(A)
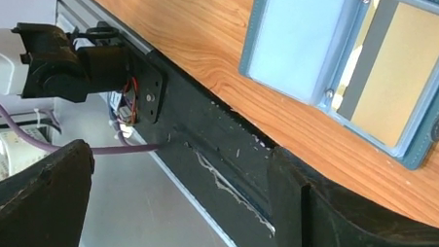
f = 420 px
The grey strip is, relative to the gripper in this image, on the right.
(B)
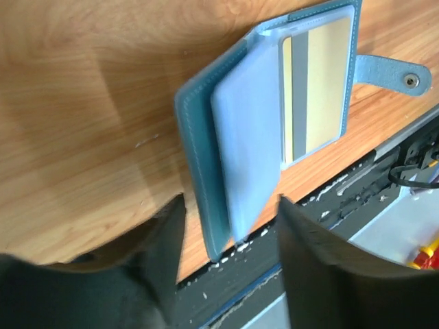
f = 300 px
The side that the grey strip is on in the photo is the right.
